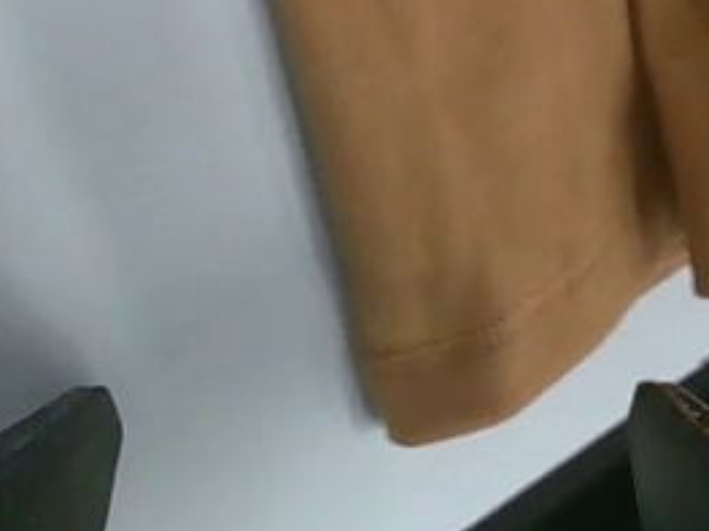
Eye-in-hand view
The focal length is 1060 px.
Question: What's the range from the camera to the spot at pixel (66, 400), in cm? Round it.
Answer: 14cm

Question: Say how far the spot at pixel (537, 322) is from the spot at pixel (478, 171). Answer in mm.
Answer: 31mm

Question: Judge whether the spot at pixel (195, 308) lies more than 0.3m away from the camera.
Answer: no

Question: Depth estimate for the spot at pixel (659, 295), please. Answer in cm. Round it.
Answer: 22cm

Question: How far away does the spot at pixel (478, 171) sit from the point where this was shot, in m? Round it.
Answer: 0.18m

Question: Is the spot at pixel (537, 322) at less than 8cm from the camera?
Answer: no

